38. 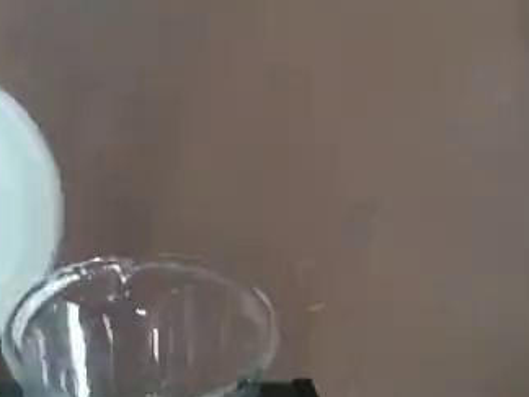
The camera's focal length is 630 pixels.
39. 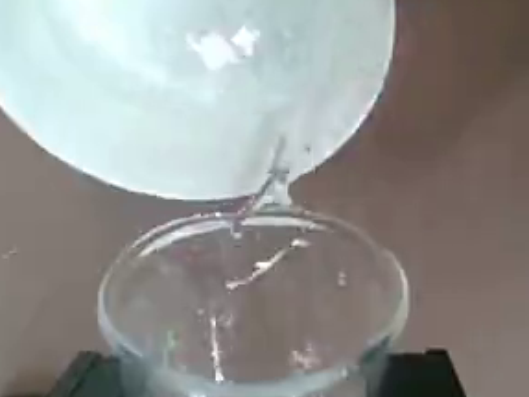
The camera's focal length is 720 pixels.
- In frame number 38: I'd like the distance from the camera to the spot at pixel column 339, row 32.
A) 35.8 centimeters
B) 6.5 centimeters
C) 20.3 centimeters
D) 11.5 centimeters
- A) 35.8 centimeters
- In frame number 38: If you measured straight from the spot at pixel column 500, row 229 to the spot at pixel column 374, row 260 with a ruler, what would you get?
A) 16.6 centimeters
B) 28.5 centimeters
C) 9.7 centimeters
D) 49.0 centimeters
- C) 9.7 centimeters
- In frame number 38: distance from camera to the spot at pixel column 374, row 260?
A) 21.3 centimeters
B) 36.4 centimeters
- B) 36.4 centimeters
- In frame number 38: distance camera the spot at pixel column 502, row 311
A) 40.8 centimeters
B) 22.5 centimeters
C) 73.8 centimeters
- A) 40.8 centimeters
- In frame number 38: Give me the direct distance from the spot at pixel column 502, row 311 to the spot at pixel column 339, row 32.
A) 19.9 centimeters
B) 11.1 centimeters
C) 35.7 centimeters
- A) 19.9 centimeters
